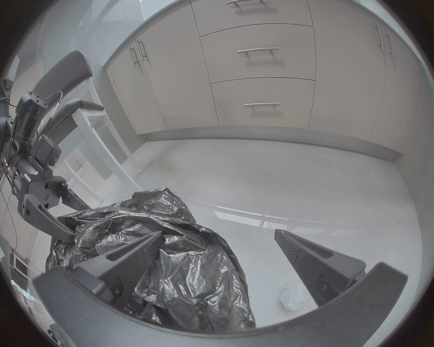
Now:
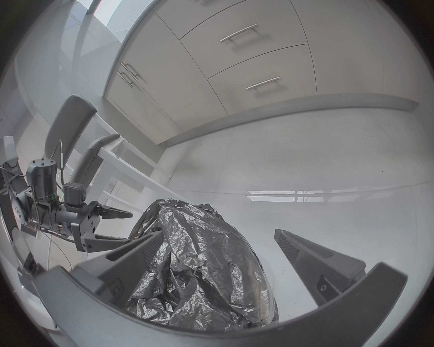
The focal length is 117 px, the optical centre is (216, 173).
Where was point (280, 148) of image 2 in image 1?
[261, 169]
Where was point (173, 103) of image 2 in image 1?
[169, 97]
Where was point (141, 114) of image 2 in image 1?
[133, 97]
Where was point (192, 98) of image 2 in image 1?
[189, 97]
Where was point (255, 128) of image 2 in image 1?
[241, 146]
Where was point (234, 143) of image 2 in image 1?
[217, 154]
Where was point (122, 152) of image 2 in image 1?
[100, 127]
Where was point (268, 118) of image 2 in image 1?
[256, 139]
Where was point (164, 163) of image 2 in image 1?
[139, 156]
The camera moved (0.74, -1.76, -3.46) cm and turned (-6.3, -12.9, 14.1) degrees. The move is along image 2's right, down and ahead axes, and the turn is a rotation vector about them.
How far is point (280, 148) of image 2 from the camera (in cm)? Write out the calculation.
In image 1: (261, 169)
Lens distortion: too large to triangulate
Estimated depth ~ 45.8 cm
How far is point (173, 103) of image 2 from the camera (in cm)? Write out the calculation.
In image 1: (169, 97)
Lens distortion: too large to triangulate
Estimated depth ~ 62.0 cm
